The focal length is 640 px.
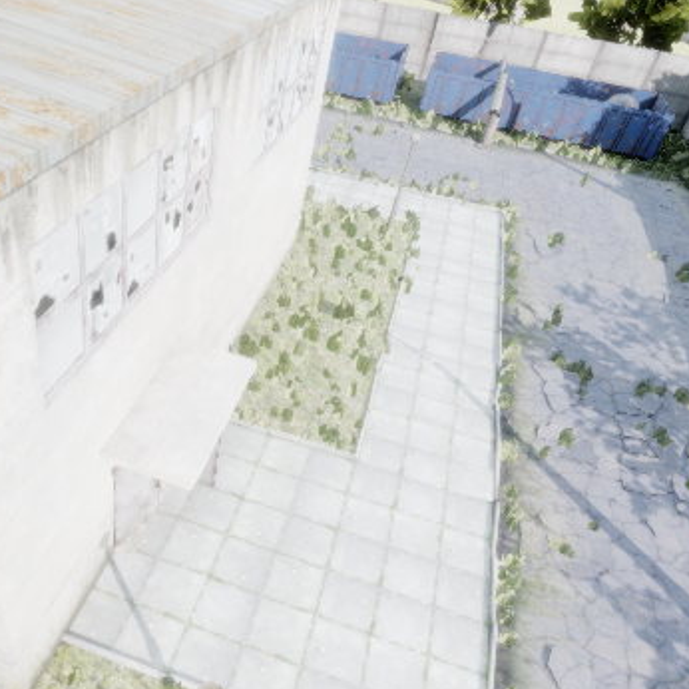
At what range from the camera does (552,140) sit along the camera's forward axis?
3631 centimetres

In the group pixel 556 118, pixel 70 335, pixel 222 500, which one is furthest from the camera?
pixel 556 118

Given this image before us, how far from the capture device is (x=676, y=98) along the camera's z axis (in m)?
41.0

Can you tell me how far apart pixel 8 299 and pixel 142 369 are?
4.36 metres

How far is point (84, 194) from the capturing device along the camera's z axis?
6.56 meters

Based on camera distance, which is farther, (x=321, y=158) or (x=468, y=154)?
(x=468, y=154)

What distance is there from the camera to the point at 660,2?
137ft

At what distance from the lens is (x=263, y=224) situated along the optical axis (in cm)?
1609

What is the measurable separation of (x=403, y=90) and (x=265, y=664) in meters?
36.3

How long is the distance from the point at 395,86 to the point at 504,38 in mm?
8093

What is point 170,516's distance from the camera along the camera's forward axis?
11874 mm

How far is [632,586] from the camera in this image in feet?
43.7

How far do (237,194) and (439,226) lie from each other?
13.8 m

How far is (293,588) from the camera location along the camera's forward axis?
11313 millimetres

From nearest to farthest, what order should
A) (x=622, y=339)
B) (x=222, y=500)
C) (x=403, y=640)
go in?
(x=403, y=640) < (x=222, y=500) < (x=622, y=339)

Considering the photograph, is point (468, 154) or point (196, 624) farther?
point (468, 154)

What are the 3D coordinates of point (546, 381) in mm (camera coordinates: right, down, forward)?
(5228, 1095, 18432)

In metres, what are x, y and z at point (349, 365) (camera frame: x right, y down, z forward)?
(0.00, 0.61, 17.15)

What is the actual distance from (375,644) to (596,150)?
30820 millimetres

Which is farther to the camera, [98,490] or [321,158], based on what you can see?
[321,158]

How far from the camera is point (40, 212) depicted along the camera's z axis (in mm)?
5782

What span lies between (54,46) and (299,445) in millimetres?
9637

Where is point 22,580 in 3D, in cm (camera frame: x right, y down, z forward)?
(-412, 304, 737)
